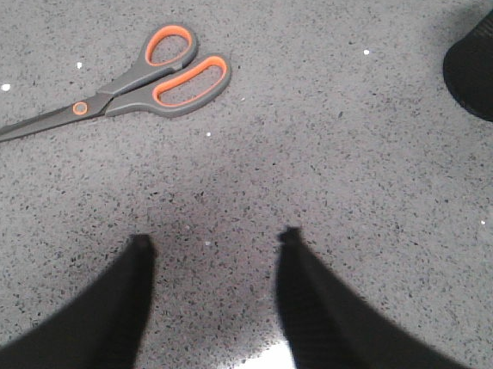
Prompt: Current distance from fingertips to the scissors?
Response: about 23.1 cm

